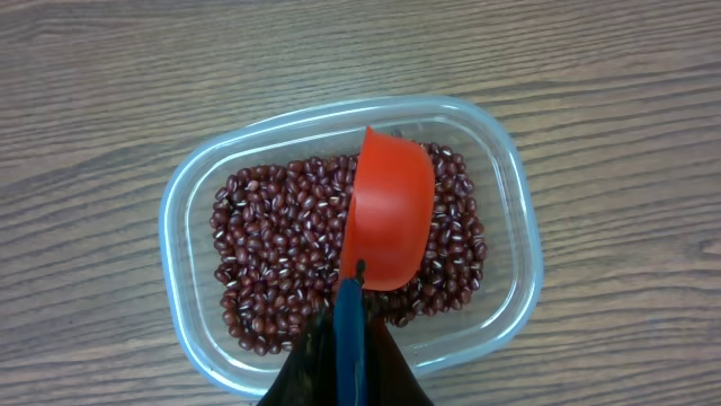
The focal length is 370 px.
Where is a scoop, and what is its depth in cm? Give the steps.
Position in the image: (391, 201)
Edge pixels: (350, 205), (430, 220)
Size in pixels = √((430 - 350)² + (220 - 205)²) = 81 px
Physical size ≈ 3.0 cm
Distance from the camera = focal length × physical size / size in pixels = 370 × 3.0 / 81 = 13.7 cm
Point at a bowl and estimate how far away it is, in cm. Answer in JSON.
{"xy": [442, 340], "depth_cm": 15.9}
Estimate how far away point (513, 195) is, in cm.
15.8
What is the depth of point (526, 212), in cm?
15.5
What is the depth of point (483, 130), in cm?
15.9
